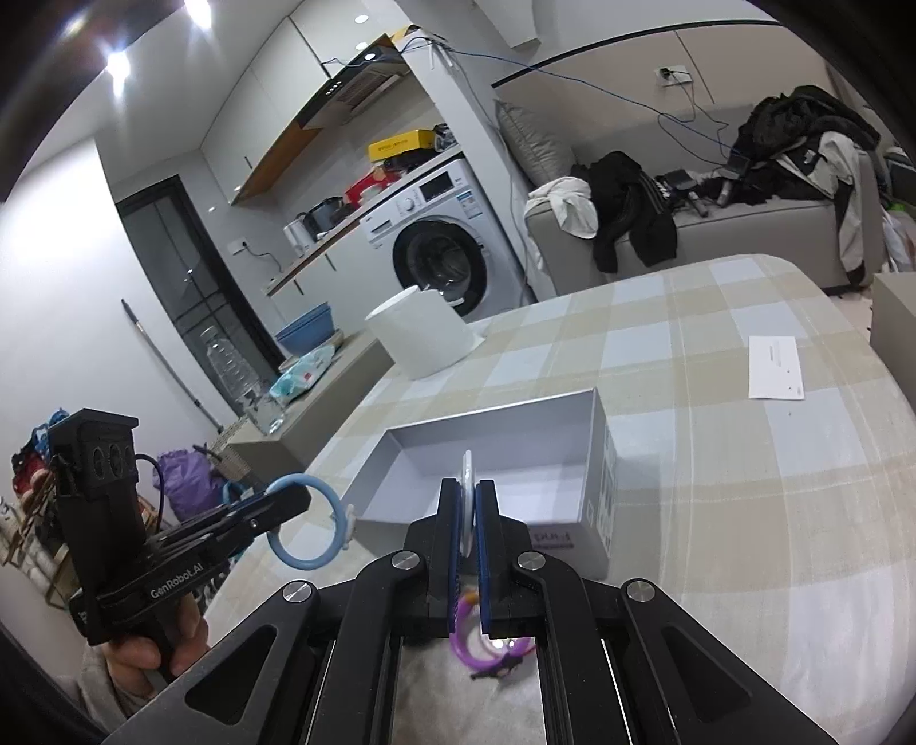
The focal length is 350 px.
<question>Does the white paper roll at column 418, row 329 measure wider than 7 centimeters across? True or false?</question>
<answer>True</answer>
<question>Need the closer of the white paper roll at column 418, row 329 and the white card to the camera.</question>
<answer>white card</answer>
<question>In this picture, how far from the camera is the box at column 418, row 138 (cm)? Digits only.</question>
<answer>121.0</answer>
